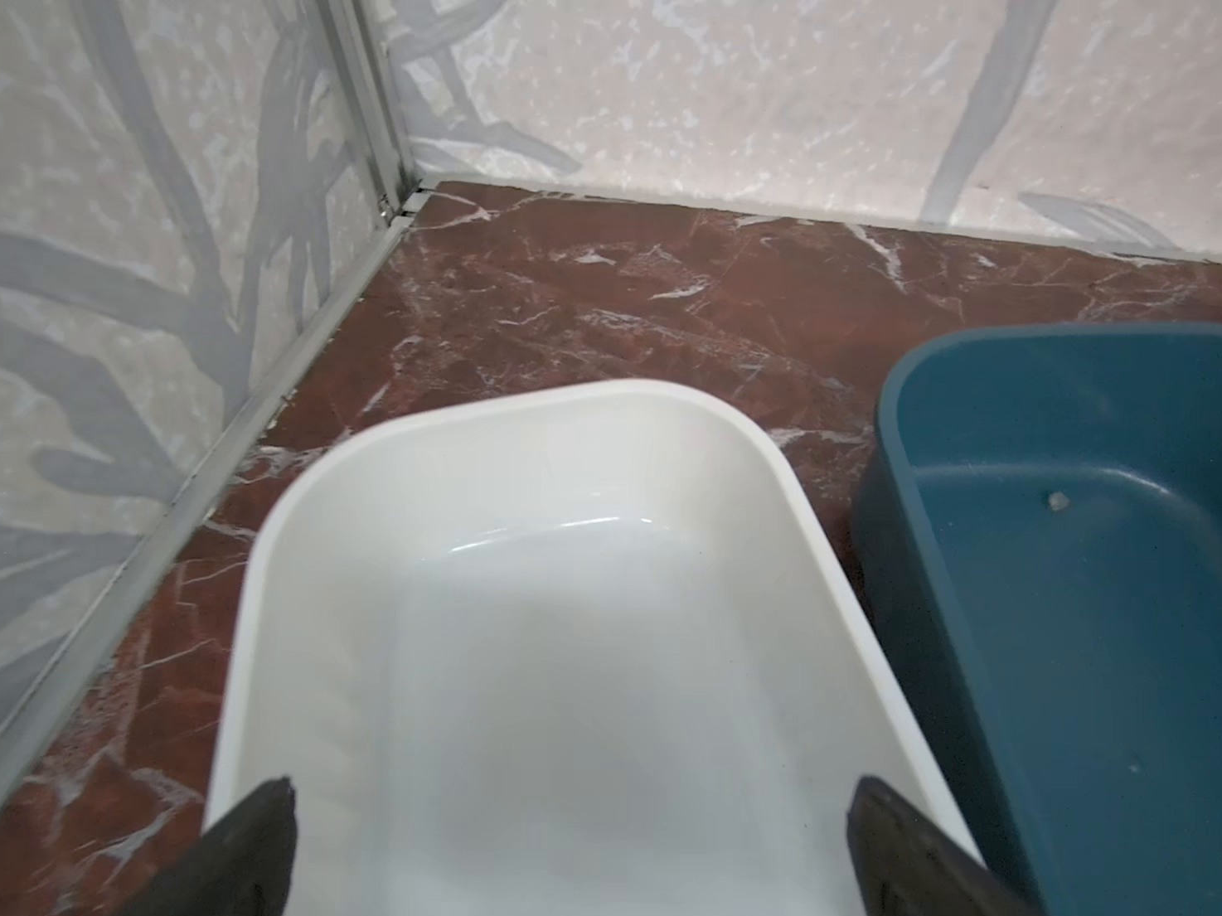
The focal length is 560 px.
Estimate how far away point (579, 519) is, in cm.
22.8
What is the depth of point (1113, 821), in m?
0.168
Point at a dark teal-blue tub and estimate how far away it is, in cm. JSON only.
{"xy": [1123, 633], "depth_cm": 19.8}
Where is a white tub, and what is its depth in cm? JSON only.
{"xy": [565, 692], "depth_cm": 19.9}
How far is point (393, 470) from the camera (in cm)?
19.4
